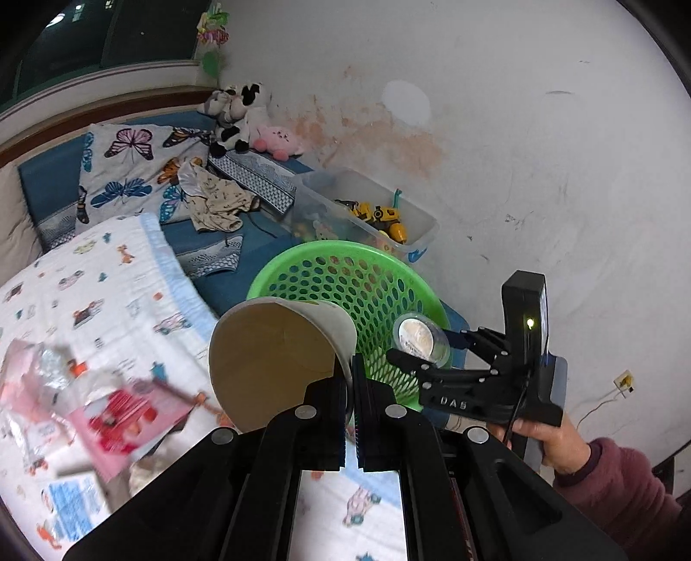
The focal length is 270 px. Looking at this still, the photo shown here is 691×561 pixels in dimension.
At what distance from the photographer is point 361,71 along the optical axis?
2.378ft

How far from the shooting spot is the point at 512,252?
0.76m

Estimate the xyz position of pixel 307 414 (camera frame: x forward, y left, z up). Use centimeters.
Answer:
(7.7, 1.2, -3.8)

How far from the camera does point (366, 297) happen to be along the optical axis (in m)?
0.46

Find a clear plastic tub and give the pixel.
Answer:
(416, 338)

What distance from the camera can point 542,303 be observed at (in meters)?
0.15

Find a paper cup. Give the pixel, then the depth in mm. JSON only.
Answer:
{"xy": [276, 358], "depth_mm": 155}

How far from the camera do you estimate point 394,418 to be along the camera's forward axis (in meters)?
0.07

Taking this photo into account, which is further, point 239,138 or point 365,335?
point 239,138

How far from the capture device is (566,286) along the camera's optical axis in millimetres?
678

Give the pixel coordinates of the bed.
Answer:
(107, 275)

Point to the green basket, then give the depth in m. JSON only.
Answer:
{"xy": [345, 275], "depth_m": 0.437}

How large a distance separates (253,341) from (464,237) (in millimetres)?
862

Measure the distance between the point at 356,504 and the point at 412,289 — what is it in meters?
0.31

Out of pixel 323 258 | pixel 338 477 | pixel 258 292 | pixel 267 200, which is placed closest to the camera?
pixel 338 477

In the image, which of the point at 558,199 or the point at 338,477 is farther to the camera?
the point at 558,199

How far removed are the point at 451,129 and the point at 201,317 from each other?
0.86 meters

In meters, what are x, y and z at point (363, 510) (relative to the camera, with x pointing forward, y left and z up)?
(0.195, -0.018, -0.211)

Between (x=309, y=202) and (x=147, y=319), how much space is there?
0.62 m

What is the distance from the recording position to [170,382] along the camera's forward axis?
0.727 ft

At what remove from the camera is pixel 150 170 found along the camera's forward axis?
734mm
